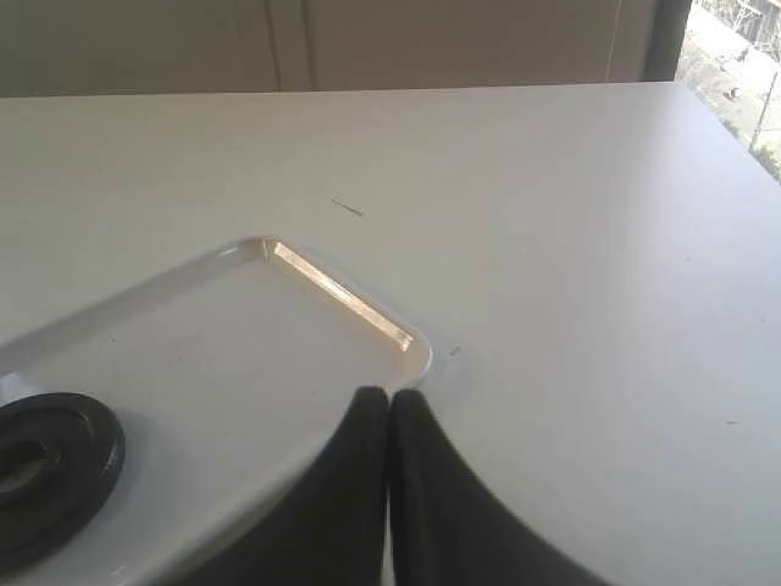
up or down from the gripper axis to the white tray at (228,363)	Down
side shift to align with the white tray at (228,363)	Left 9.0 cm
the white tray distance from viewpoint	35.0 cm
